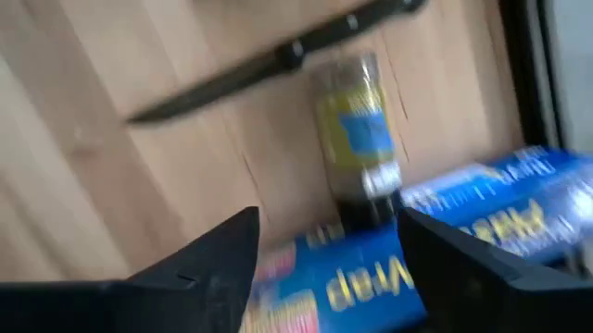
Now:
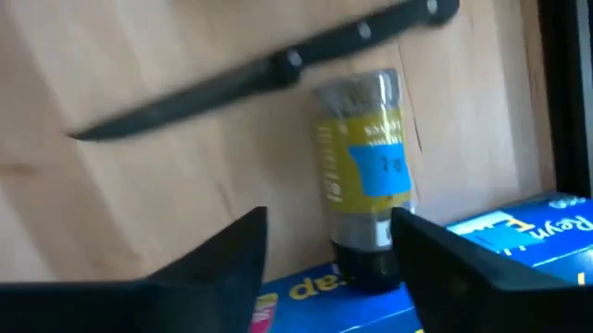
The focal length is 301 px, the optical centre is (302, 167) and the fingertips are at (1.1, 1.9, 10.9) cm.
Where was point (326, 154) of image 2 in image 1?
[323, 126]
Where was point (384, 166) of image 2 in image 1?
[368, 132]
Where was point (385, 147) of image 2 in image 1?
[368, 116]
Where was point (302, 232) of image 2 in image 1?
[311, 191]
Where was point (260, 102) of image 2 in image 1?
[272, 86]
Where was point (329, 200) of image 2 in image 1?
[328, 162]
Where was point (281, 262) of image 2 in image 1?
[297, 219]
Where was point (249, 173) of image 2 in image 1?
[265, 145]
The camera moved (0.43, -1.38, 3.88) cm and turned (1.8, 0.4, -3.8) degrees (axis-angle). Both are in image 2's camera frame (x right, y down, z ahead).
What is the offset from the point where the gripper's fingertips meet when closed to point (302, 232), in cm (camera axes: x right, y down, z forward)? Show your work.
In image 1: (311, 191)
Lens distortion: small
Without the rotation = (311, 191) rotated by (-1.8, -0.4, 3.8) degrees = (307, 201)
Parallax in y = 201 − 232 = -31 px
Pixels from centre = 201 − 167 = 34 px
Depth = (focal length × move down − pixels from centre × move ahead) / parallax = (301 × (-1.38) − 34 × 3.88) / (-31) = (-415.38 − 131.92) / (-31) = -547.3 / (-31) = 17.7 cm
Right of the camera = (x − centre x) × depth / focal length = (302 − 302) × 17.7 / 301 = 0.0 cm
Down from the camera = (y − centre y) × depth / focal length = (232 − 167) × 17.7 / 301 = 3.8 cm
From the fingertips = (right, down, depth) − fingertips = (0.0, 3.8, 17.7) − (1.1, 1.9, 10.9) = (-1.1, 1.9, 6.8) cm
Would the fingertips close on that exact spot? no
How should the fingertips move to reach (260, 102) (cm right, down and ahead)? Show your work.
In image 1: (272, 86)
Lens distortion: small
Without the rotation = (272, 86) rotated by (-1.8, -0.4, 3.8) degrees = (275, 94)
Parallax in x = 275 − 260 = 15 px
Pixels from centre = 275 − 302 = -27 px
Depth = (focal length × move right − pixels from centre × move ahead) / parallax = (301 × 0.43 − (-27) × 3.88) / 15 = (129.43 − (-104.76)) / 15 = 234.19 / 15 = 15.6 cm
Right of the camera = (x − centre x) × depth / focal length = (260 − 302) × 15.6 / 301 = -2.2 cm
Down from the camera = (y − centre y) × depth / focal length = (102 − 167) × 15.6 / 301 = -3.4 cm
From the fingertips = (right, down, depth) − fingertips = (-2.2, -3.4, 15.6) − (1.1, 1.9, 10.9) = (-3.3, -5.3, 4.7) cm
Would the fingertips close on that exact spot? no
